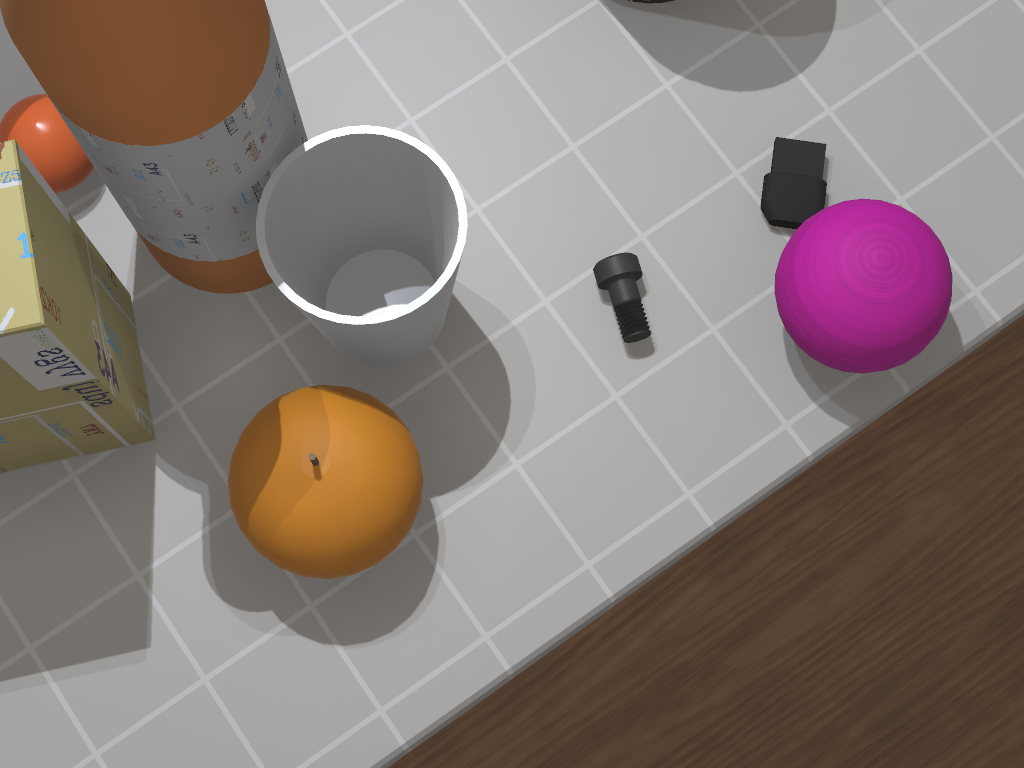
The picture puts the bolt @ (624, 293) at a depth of 63.5 cm.
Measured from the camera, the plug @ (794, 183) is 65.1 cm away.
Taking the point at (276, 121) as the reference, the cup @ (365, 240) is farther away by 9.6 cm.
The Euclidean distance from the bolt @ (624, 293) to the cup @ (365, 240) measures 10.5 cm.
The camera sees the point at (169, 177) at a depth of 53.1 cm.
